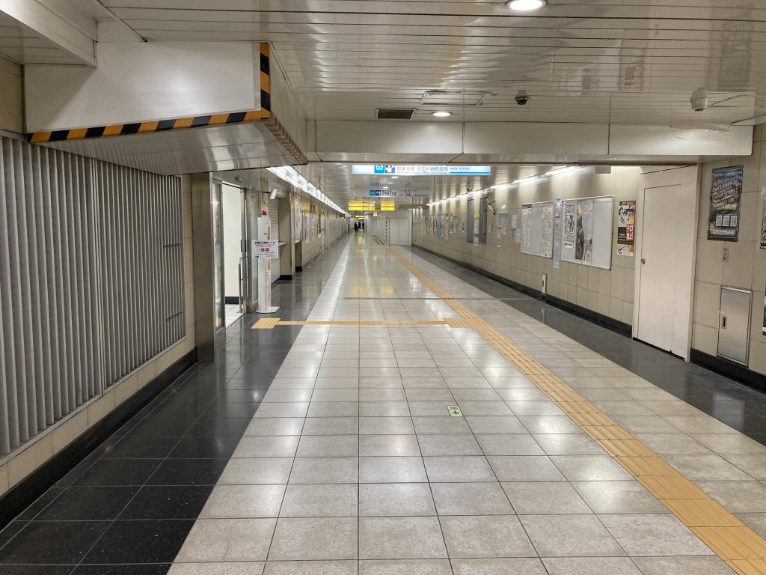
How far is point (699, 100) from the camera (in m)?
4.691
